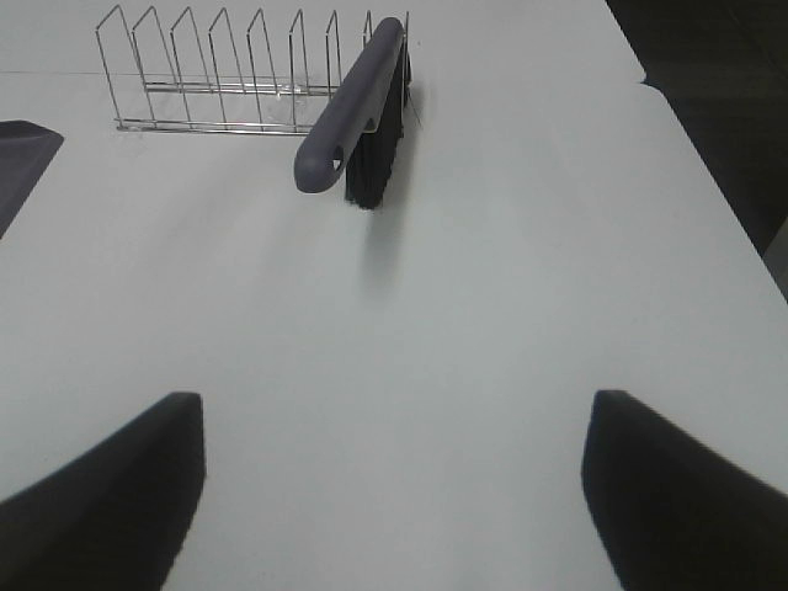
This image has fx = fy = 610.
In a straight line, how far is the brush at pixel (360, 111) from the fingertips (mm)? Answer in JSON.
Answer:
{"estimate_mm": 355}
